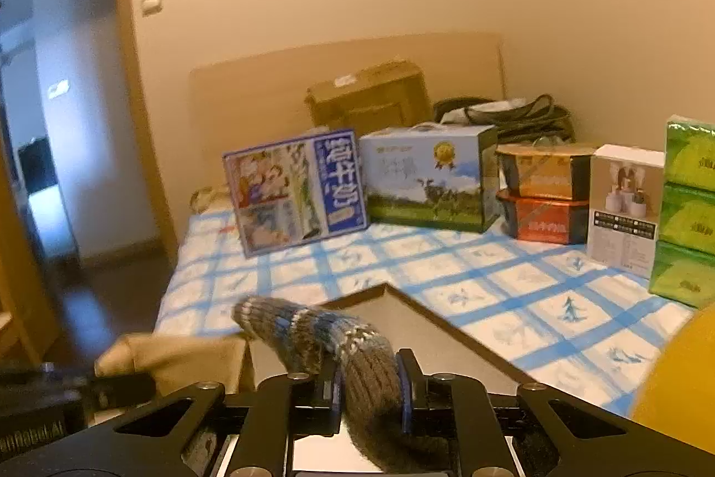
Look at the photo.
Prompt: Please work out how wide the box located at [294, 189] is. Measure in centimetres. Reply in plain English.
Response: Side to side, the width of the box located at [294, 189] is about 27.7 centimetres.

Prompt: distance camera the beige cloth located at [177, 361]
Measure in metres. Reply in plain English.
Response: The distance from the camera to the beige cloth located at [177, 361] is 0.196 metres.

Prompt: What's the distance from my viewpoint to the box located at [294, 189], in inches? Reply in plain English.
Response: The camera is separated from the box located at [294, 189] by 33.5 inches.

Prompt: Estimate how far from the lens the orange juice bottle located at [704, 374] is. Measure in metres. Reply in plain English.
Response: Relative to the camera, the orange juice bottle located at [704, 374] sits at a depth of 0.092 metres.

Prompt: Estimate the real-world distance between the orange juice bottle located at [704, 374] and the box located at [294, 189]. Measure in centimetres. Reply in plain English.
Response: Taking depth into account, the orange juice bottle located at [704, 374] and the box located at [294, 189] are 82.2 centimetres apart.

